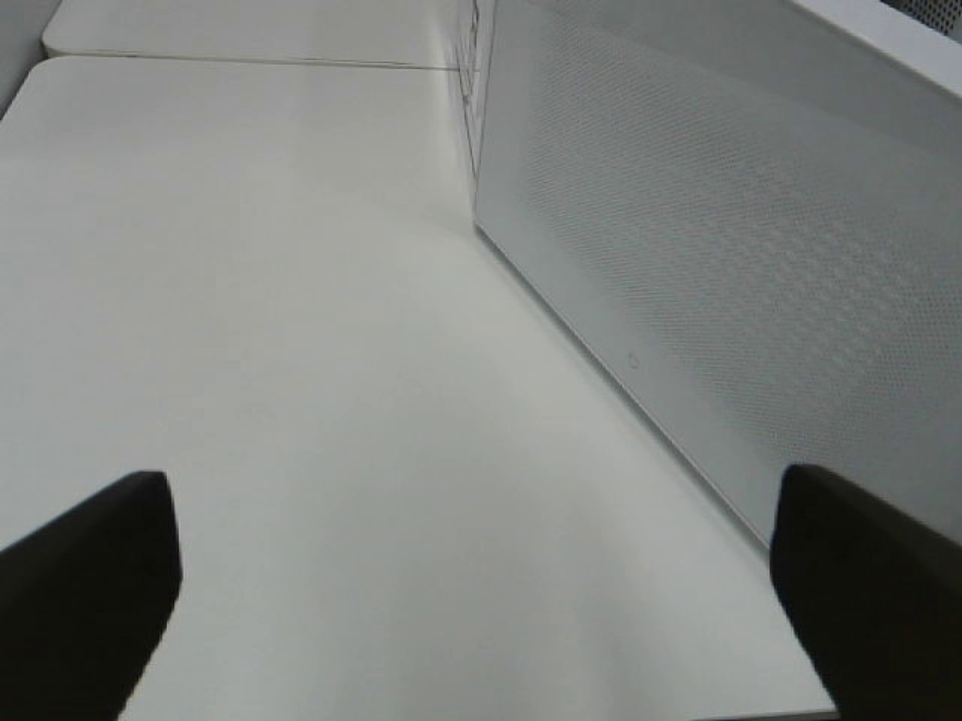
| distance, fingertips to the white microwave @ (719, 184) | 9.6 inches |
